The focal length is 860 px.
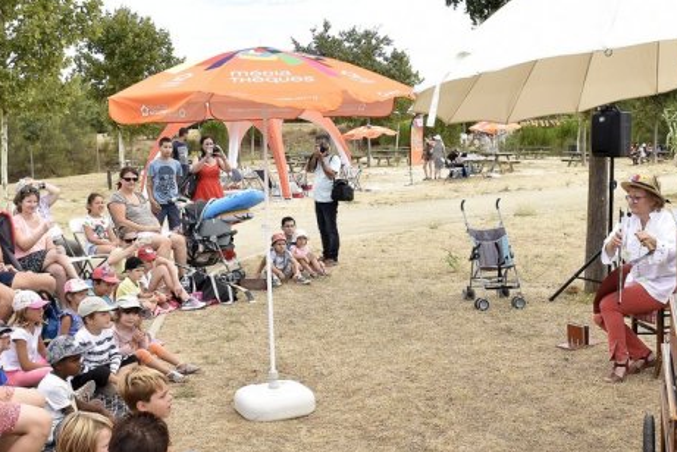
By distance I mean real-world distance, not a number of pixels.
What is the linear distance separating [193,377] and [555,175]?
83.3 feet

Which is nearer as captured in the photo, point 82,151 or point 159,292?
point 159,292

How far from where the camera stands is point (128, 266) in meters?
10.8

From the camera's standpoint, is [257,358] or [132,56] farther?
[132,56]

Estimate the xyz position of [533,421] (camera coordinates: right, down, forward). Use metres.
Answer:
(1.33, 1.34, 5.78)

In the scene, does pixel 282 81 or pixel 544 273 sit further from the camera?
pixel 544 273

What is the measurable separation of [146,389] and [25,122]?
96.0 feet

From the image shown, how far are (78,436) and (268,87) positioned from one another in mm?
2529

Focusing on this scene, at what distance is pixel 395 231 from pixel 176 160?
14.3 ft

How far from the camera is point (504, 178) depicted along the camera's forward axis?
30306 mm

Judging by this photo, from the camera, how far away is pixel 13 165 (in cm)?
3683

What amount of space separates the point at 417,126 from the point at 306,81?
888 inches

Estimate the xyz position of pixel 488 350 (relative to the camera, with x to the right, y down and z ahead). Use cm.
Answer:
(134, 111, 758)

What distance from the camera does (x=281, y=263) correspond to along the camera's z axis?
11.1m

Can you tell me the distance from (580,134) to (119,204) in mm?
30187

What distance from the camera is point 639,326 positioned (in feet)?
24.7

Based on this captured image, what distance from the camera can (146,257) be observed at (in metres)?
10.0

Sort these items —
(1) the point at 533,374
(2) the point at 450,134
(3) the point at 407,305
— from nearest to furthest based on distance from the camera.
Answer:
(1) the point at 533,374 → (3) the point at 407,305 → (2) the point at 450,134

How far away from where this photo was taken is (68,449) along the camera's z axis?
4.22 metres

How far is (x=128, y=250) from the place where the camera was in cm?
988

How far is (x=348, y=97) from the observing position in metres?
5.93

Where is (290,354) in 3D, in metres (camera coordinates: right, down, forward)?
(-0.43, 1.15, 7.75)

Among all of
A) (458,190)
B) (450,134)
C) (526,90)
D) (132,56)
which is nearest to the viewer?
(526,90)
